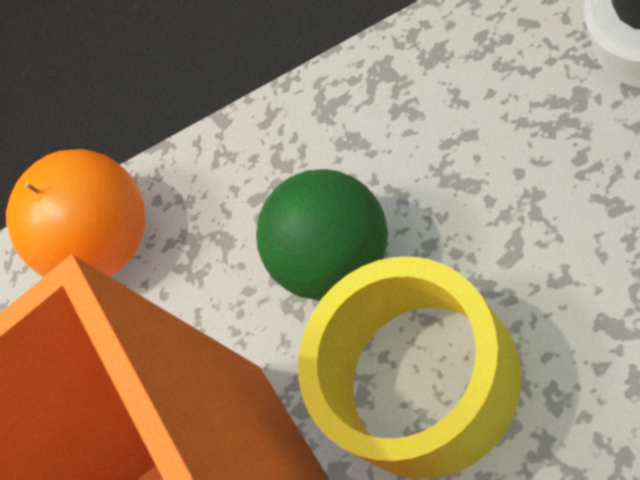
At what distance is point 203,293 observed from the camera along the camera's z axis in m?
0.583

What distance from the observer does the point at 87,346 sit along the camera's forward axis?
1.450 ft

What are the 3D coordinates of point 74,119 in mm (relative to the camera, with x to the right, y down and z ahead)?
(-358, -176, 1522)

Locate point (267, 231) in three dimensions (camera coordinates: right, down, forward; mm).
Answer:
(-26, -4, 508)

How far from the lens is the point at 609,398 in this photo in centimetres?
47.6

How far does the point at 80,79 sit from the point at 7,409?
3.829 ft

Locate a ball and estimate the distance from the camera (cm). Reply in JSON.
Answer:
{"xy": [319, 231], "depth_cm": 49.4}

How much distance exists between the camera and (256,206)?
1.939 ft

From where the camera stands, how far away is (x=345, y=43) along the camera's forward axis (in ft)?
1.998

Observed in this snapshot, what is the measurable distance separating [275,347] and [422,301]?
0.086 meters

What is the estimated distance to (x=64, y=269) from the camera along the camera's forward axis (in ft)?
1.334

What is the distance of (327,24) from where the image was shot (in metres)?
1.405

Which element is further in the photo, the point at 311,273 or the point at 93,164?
the point at 93,164

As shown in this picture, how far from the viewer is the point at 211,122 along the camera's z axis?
62.6 cm

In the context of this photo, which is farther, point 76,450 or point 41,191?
point 41,191

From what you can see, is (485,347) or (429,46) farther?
(429,46)

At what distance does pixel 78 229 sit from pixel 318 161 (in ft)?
0.449

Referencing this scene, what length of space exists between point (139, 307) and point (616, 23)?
0.871 ft
